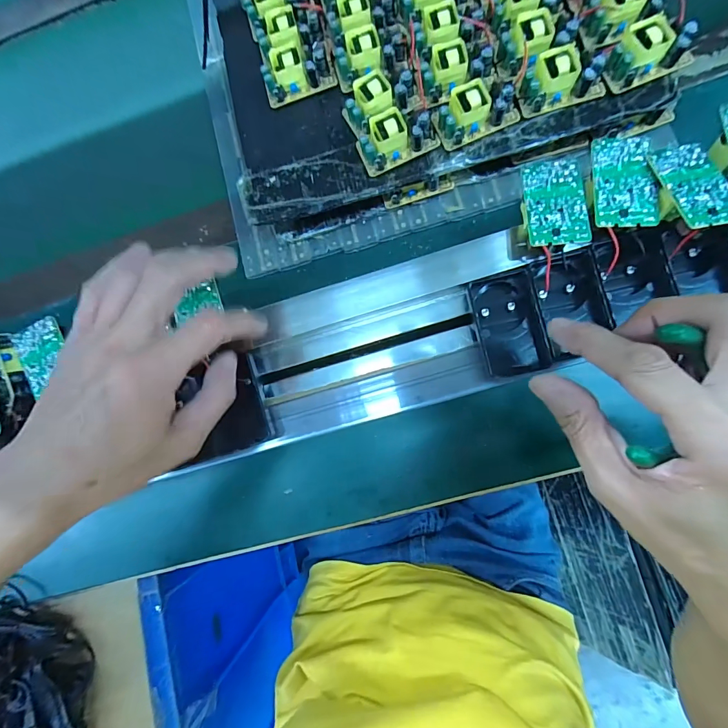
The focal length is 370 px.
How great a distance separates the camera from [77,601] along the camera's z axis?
0.380 m

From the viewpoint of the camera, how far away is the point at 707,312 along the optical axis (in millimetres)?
163

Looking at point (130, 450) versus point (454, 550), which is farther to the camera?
point (454, 550)

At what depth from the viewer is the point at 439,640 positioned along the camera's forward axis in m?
0.333

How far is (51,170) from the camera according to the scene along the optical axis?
1.367 feet

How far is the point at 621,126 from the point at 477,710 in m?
0.486

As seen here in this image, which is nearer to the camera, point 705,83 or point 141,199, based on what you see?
point 705,83

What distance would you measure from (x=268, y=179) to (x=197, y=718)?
1.777 ft

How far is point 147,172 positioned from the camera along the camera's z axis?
0.434m

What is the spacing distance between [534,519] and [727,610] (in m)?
0.267

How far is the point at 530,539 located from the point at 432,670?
177 millimetres

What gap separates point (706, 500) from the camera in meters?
0.150

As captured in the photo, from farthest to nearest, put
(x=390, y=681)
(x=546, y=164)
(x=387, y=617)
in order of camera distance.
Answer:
(x=387, y=617)
(x=390, y=681)
(x=546, y=164)

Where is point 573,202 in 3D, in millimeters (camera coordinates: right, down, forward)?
(139, -107, 242)

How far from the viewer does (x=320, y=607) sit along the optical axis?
0.414m

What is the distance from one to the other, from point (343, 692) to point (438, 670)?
0.088 metres

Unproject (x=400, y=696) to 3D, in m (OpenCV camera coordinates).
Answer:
(0.030, 0.278, 0.306)

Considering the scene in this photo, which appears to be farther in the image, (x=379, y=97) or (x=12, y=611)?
(x=12, y=611)

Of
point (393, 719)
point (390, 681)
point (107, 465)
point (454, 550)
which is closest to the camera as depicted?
point (107, 465)

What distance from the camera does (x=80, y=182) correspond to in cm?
42.9

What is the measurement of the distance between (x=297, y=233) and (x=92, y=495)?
260 mm

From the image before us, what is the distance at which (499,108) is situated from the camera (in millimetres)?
282

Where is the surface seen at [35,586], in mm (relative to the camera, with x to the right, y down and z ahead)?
(-326, 221, 363)
